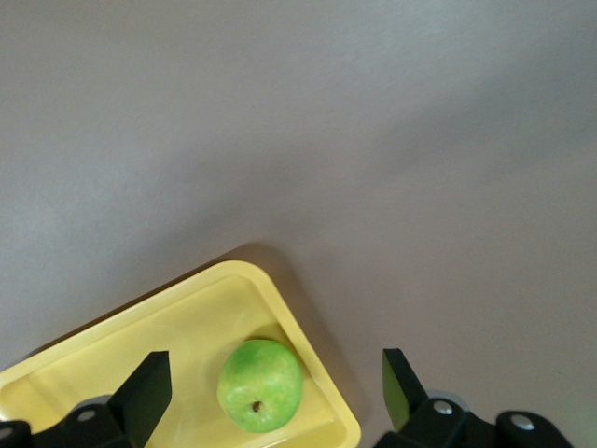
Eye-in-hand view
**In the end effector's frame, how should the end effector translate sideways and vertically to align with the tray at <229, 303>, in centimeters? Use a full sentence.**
The sideways and vertical offset from the gripper's axis to the tray at <229, 303> is 6.0 cm to the left and 4.2 cm down.

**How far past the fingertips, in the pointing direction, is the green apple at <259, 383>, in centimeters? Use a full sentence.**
The along-axis distance from the fingertips to the green apple at <259, 383> works out to 14.5 cm.

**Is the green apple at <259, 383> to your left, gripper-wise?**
Yes.

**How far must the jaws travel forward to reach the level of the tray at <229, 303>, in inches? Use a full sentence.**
The approach-axis offset between the TCP and the tray at <229, 303> is 7.8 in.

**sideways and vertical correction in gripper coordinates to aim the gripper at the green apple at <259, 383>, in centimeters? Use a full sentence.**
The in-plane displacement from the gripper axis to the green apple at <259, 383> amounts to 2.4 cm to the left and 9.7 cm down.

